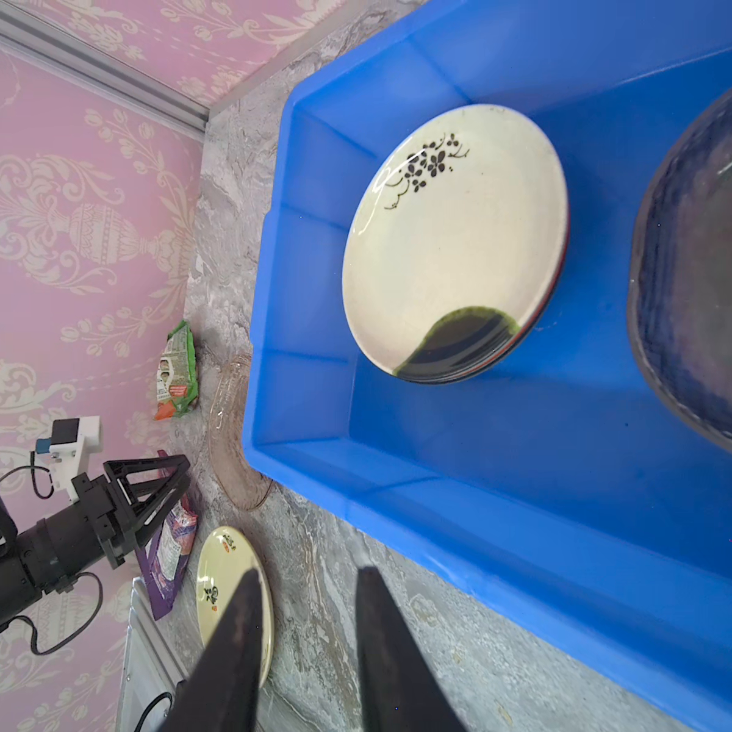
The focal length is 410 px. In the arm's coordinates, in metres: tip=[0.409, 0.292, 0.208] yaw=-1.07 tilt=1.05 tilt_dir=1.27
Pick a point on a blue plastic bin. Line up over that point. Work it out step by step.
Blue plastic bin: at (700, 570)
Spot straight below the gripper: (581, 513)
Error right in the picture ~ 0.043 m
Error up in the picture ~ -0.018 m
Picture right, in the arm's axes = (cos(yaw), sin(yaw)) = (cos(-1.07), sin(-1.07)) = (0.480, -0.877)
Picture up, in the arm's axes = (-sin(yaw), cos(yaw)) = (0.877, 0.480)
Move = error right * picture right + error up * picture up = 0.043 * (0.480, -0.877) + (-0.018) * (0.877, 0.480) = (0.005, -0.046) m
Target = tip + move = (0.409, 0.292) + (0.005, -0.046) = (0.414, 0.246) m
Distance to move = sqrt(0.005**2 + (-0.046)**2) = 0.046 m
Lined up before moving (within 0.02 m)? 0.046 >= 0.02, so no
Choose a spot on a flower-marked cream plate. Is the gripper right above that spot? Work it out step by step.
Flower-marked cream plate: at (460, 222)
Spot straight below the gripper: (581, 513)
Error right in the picture ~ -0.035 m
Error up in the picture ~ 0.156 m
Picture right, in the arm's axes = (cos(yaw), sin(yaw)) = (cos(-1.07), sin(-1.07)) = (0.480, -0.877)
Picture up, in the arm's axes = (-sin(yaw), cos(yaw)) = (0.877, 0.480)
Move = error right * picture right + error up * picture up = -0.035 * (0.480, -0.877) + 0.156 * (0.877, 0.480) = (0.120, 0.106) m
Target = tip + move = (0.409, 0.292) + (0.120, 0.106) = (0.529, 0.398) m
Distance to move = sqrt(0.120**2 + 0.106**2) = 0.160 m
Lined up (within 0.02 m)? 0.160 >= 0.02, so no
